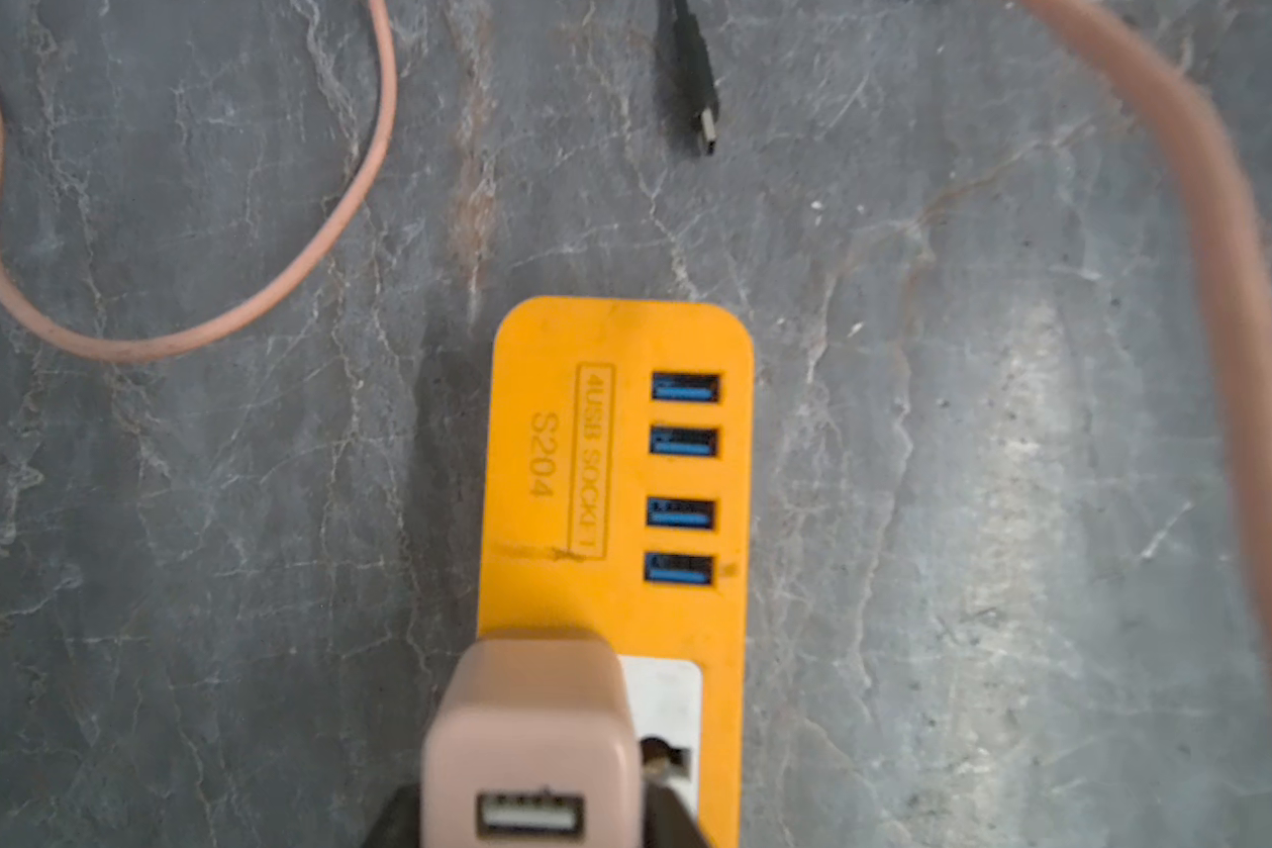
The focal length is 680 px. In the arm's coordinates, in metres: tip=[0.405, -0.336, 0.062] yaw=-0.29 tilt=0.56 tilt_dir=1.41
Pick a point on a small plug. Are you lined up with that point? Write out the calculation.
Small plug: at (695, 61)
Where the gripper would land: (531, 820)
Error right in the picture ≈ 0.033 m
Error up in the picture ≈ 0.133 m
Picture right, in the arm's axes = (cos(yaw), sin(yaw)) = (cos(-0.29), sin(-0.29)) = (0.958, -0.286)
Picture up, in the arm's axes = (-sin(yaw), cos(yaw)) = (0.286, 0.958)
Move = error right × picture right + error up × picture up = 0.033 × (0.958, -0.286) + 0.133 × (0.286, 0.958) = (0.070, 0.118) m
New position = tip + move = (0.405, -0.336) + (0.070, 0.118) = (0.475, -0.218) m
Distance to move = √(0.070² + 0.118²) = 0.137 m
Lined up (within 0.02 m)? 0.137 ≥ 0.02, so no
